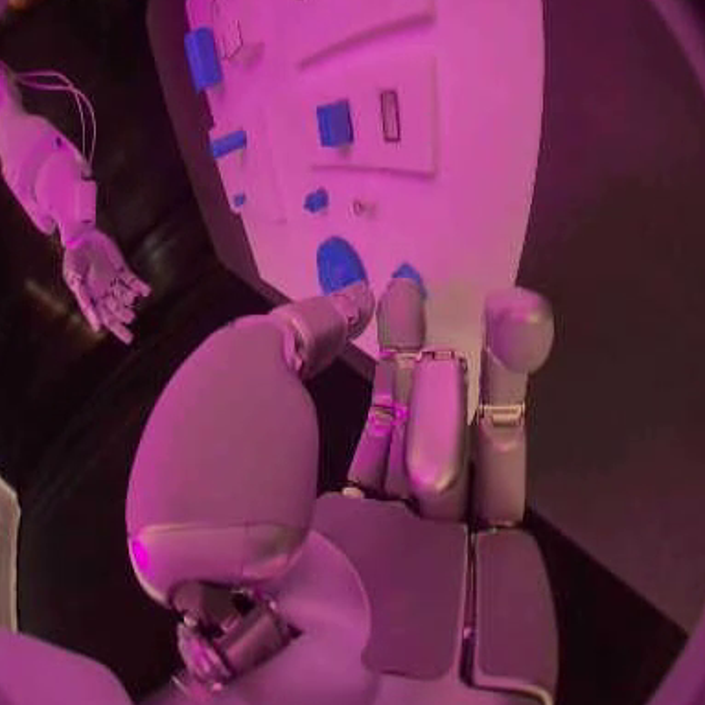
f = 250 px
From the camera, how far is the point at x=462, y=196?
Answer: Approximately 11.8 cm.
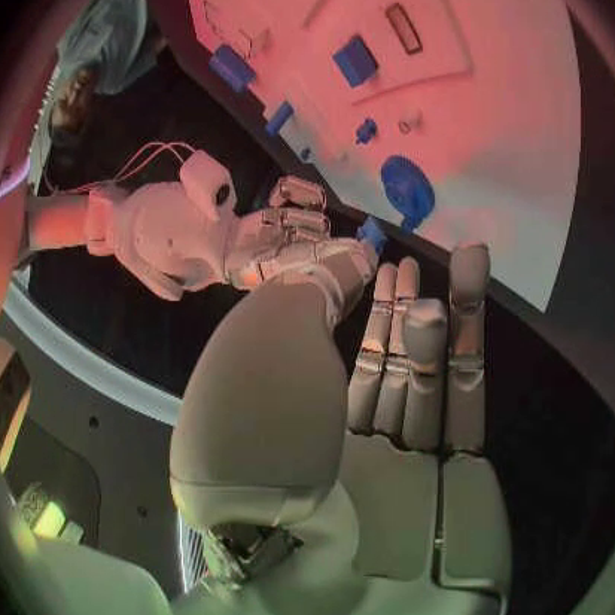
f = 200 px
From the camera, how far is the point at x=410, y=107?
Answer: Approximately 10.0 cm.
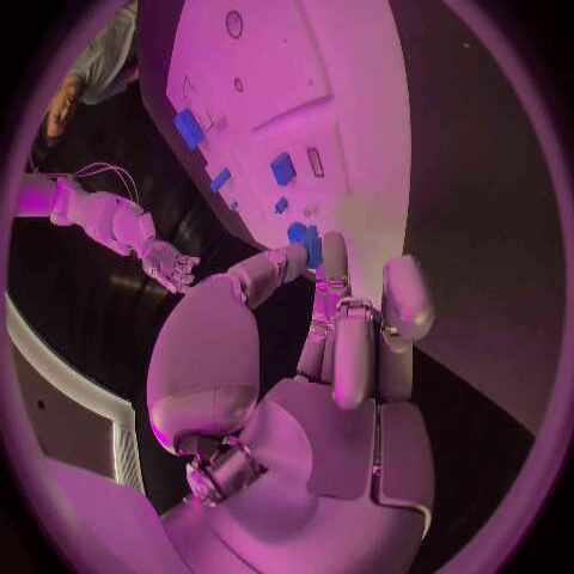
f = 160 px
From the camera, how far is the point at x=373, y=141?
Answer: Approximately 8.4 cm.
